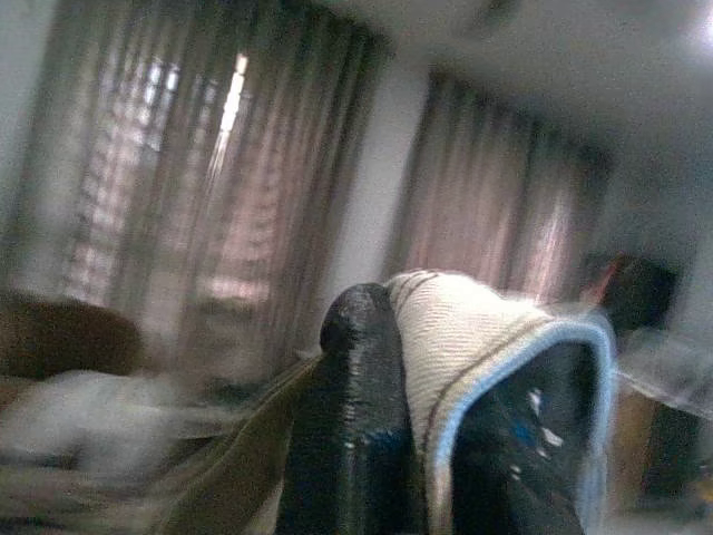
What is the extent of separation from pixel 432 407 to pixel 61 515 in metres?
1.107

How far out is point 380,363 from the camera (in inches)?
2.62

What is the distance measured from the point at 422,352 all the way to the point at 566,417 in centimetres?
3.5

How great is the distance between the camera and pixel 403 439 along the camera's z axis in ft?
0.193

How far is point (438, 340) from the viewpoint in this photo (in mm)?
72

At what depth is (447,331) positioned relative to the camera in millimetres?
74

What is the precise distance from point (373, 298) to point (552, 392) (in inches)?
1.45

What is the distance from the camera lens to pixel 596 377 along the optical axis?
3.52 inches

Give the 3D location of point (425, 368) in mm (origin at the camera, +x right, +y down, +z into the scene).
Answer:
(10, 15, 68)

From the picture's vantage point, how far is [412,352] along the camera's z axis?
72 mm

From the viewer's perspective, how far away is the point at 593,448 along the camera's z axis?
8.9cm

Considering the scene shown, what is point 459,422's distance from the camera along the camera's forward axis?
6.0 centimetres

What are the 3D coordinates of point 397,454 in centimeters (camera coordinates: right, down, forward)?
(0.5, 2.3, 5.7)

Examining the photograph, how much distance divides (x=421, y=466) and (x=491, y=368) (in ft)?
0.054

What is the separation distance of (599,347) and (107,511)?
103.2 centimetres

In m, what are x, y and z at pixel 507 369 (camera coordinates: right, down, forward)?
(0.022, 0.015, 0.066)

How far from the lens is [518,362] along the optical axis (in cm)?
6.8
